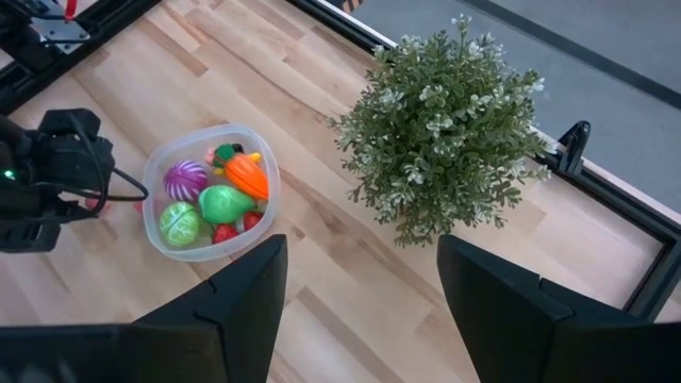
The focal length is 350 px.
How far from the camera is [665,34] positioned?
156.2 cm

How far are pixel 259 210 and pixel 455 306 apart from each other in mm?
376

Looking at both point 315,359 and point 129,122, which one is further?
point 129,122

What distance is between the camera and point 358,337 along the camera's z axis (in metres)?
0.396

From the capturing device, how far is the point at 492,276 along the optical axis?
7.8 cm

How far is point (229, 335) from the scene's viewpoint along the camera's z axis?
0.198ft

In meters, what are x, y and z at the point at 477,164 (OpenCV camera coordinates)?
(0.112, -0.021, 0.279)

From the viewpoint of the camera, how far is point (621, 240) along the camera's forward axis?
0.407m

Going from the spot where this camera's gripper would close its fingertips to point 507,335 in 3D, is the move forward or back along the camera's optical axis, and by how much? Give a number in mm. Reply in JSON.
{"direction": "back", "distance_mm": 36}

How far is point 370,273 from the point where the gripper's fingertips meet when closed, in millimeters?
323

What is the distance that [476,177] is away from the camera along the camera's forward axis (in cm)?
28.3

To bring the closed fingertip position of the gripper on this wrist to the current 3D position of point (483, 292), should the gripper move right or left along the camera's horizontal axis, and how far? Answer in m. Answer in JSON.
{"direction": "right", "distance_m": 0.024}

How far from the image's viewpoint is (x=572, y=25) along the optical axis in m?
1.630

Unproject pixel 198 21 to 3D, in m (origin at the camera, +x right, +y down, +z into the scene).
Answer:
(-0.246, -0.297, 0.605)

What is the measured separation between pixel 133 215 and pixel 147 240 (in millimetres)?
46

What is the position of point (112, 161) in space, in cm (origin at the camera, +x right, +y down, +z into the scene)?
(-26.2, -3.5, 39.9)

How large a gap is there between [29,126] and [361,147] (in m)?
0.580

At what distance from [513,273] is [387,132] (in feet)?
0.755

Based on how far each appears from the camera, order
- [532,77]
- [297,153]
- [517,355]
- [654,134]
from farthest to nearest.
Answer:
[654,134] > [297,153] > [532,77] > [517,355]

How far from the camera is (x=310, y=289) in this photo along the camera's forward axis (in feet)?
1.377

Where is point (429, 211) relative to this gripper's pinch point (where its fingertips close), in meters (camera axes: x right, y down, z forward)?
(0.069, -0.001, 0.195)

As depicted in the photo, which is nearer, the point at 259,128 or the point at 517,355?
the point at 517,355

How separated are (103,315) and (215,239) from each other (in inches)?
6.90

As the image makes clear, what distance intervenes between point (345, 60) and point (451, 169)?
1.084ft

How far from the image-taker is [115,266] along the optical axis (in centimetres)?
45.3

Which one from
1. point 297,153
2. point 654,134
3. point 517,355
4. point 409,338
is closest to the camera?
point 517,355
